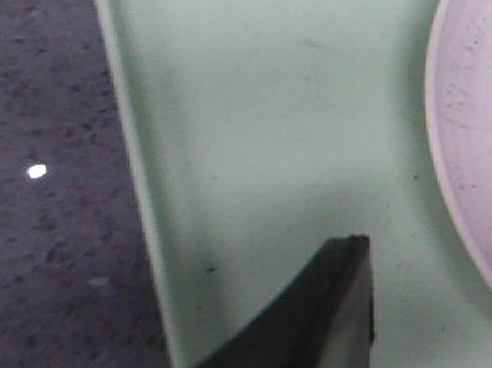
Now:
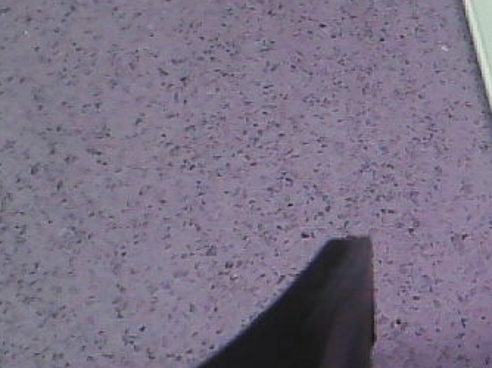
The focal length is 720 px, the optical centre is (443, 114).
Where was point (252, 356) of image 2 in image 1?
on the gripper
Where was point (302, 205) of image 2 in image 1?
out of view
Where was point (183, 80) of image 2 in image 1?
out of view
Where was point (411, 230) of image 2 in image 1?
out of view
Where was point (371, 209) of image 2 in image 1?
out of view
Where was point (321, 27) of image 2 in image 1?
out of view
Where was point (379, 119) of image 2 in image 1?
out of view
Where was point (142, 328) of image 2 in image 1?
out of view
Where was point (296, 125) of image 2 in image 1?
out of view
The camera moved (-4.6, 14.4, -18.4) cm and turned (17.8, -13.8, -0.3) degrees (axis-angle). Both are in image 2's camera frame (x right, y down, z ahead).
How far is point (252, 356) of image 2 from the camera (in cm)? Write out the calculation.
Match in image 1: it moves with the camera, so can't triangulate
Depth ≈ 7.9 cm
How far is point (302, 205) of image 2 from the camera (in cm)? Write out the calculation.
Match in image 1: out of view, so can't triangulate
Depth ≈ 30.9 cm
